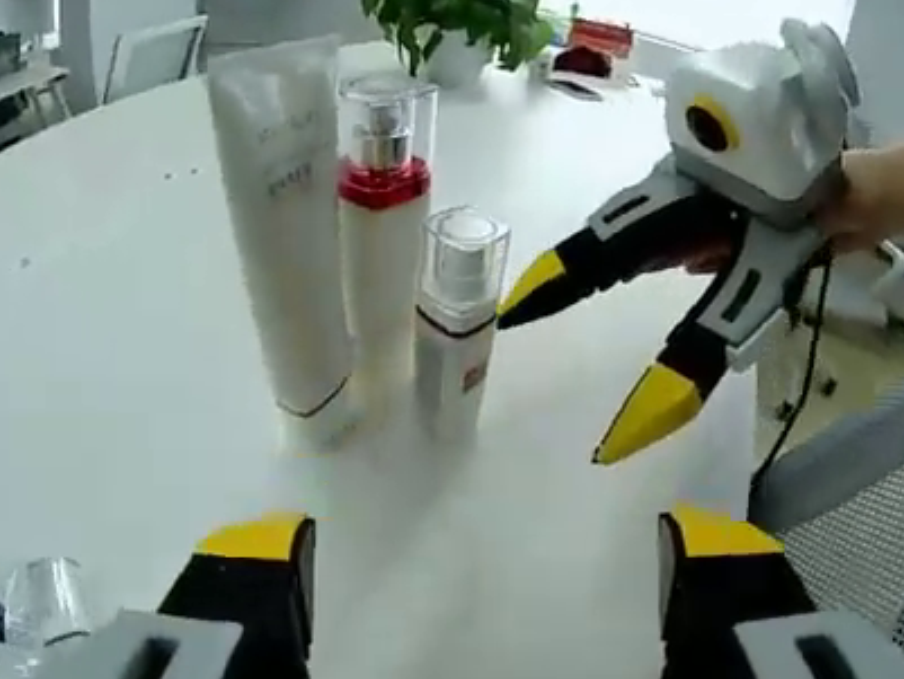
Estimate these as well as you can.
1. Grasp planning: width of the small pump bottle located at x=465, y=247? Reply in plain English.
32 mm
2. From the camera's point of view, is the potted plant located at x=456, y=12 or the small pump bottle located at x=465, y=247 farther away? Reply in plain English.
Looks like the potted plant.
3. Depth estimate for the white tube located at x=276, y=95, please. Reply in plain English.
That's 129 mm.
